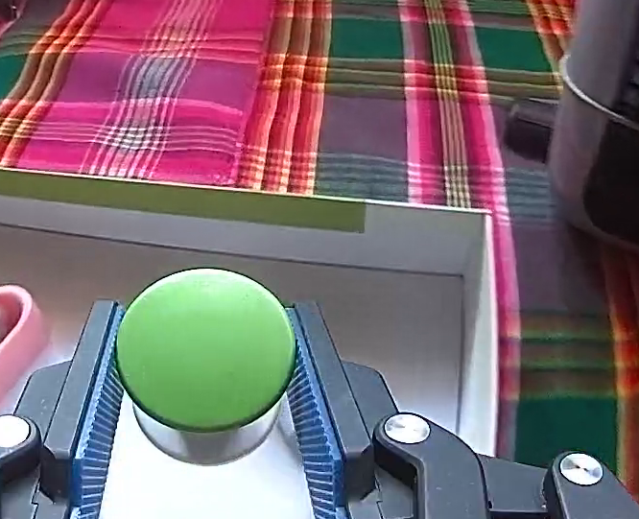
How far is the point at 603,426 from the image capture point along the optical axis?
0.169 metres

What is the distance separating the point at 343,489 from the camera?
79mm

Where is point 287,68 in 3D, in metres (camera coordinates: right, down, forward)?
(-0.014, -0.089, 0.266)

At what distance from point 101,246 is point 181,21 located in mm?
149

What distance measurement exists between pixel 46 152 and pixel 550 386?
0.220 m

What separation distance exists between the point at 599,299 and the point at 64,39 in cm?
28.6

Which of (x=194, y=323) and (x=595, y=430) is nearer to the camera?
(x=194, y=323)

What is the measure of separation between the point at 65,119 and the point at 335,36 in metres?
0.138

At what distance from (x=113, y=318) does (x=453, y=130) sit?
17.5cm

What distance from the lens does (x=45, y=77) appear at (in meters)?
0.265

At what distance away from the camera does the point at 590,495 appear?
7.3cm

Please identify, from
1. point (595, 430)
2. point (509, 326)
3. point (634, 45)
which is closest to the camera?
point (634, 45)

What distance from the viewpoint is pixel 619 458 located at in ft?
0.536

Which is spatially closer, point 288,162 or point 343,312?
point 343,312

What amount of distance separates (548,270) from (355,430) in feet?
0.457

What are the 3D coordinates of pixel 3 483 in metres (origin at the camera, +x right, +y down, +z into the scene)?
(-0.042, 0.033, 0.070)

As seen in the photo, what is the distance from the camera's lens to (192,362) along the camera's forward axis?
10.5 centimetres

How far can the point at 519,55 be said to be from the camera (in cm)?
27.0

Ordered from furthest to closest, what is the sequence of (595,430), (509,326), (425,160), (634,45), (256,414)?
(425,160) > (509,326) > (595,430) > (634,45) > (256,414)

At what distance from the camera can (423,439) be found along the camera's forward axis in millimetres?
85

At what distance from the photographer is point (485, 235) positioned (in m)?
0.168

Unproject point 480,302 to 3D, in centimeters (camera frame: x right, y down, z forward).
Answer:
(4.7, 1.3, 16.7)

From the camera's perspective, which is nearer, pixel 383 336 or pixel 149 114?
pixel 383 336
